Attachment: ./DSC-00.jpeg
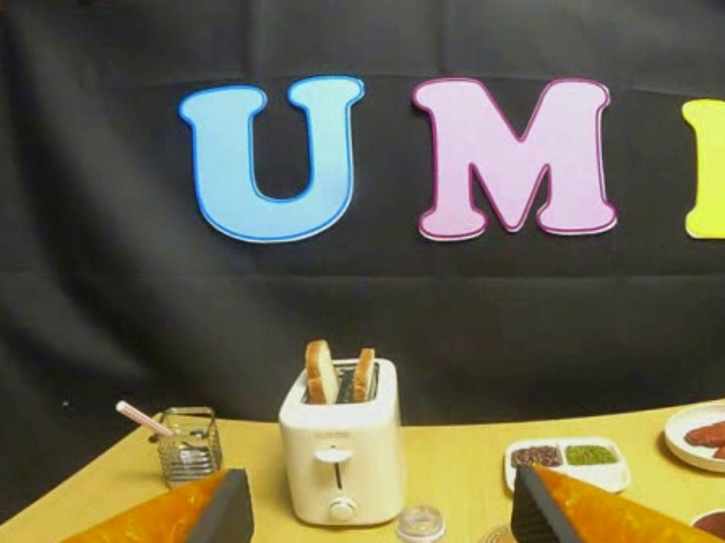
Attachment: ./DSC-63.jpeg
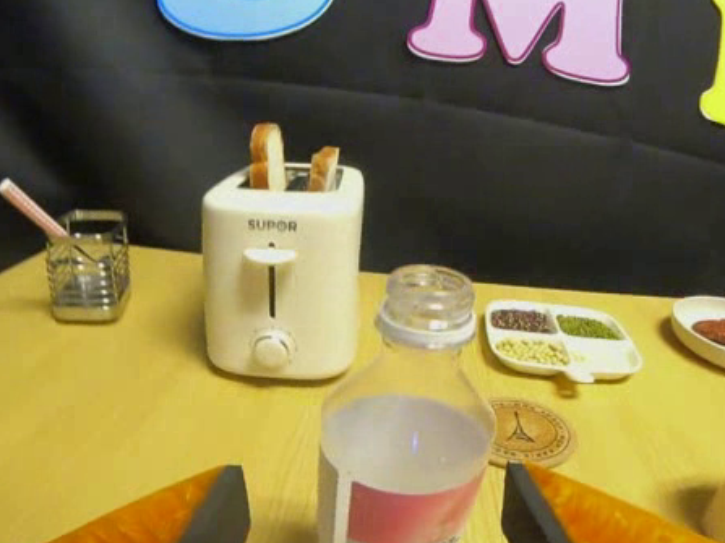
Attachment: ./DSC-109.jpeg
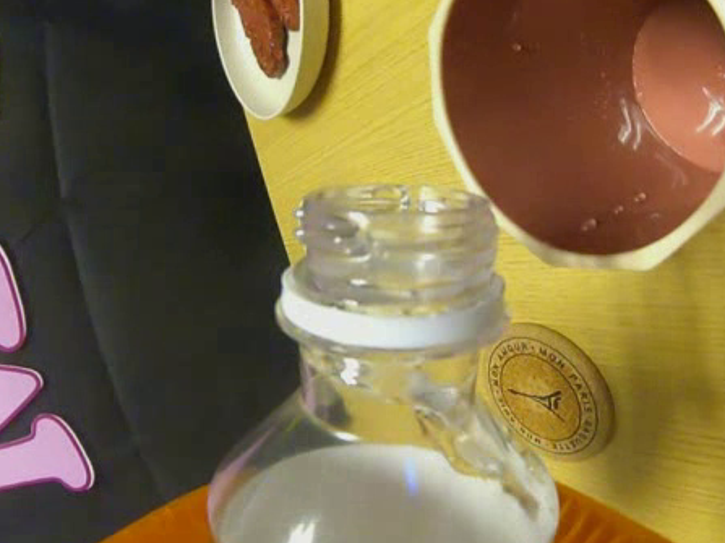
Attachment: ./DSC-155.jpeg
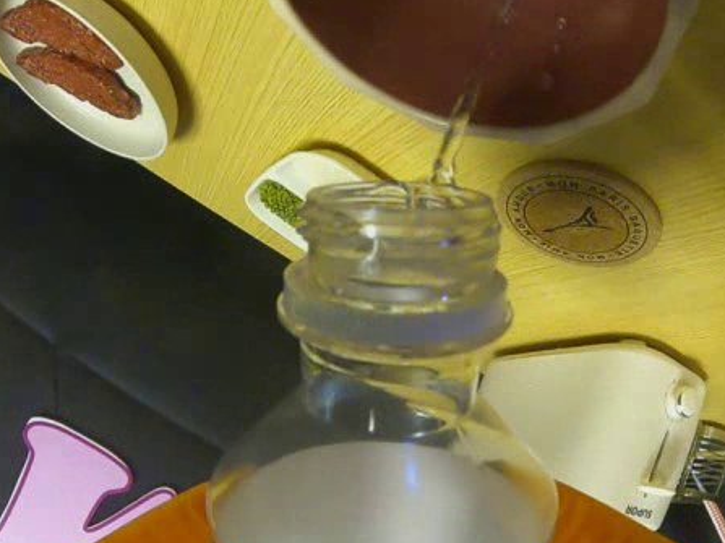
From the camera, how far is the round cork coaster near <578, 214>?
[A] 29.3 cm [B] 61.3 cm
A
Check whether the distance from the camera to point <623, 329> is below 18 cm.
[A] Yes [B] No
B
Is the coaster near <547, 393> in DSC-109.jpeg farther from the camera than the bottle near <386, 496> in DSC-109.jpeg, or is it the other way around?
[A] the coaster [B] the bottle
A
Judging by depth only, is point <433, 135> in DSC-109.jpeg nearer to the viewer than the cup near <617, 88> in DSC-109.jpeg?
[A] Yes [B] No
B
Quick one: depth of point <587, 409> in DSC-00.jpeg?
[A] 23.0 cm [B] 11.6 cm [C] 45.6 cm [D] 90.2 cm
D
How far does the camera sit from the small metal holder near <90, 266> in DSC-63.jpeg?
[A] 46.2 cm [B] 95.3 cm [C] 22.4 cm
A
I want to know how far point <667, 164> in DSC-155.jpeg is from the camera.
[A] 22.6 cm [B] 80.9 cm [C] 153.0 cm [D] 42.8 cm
A
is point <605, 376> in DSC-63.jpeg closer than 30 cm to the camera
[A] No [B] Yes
A
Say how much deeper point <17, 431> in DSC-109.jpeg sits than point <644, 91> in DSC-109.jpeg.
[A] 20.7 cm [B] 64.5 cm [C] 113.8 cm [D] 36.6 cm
D
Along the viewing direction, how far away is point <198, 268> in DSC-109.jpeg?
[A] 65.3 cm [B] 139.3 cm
A
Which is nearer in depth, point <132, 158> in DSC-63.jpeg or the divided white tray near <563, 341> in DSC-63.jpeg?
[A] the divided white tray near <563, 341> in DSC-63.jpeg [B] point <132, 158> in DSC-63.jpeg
A
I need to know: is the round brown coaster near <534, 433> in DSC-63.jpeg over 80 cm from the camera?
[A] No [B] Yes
A
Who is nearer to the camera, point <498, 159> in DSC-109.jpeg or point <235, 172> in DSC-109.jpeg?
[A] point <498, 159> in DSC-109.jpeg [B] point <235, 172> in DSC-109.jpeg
A
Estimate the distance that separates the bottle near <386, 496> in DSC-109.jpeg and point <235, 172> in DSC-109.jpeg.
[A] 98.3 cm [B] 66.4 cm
B
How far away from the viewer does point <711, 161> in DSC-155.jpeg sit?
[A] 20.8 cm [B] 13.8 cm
A
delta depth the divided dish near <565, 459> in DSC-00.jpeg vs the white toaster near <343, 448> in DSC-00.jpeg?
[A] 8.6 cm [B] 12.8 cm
B
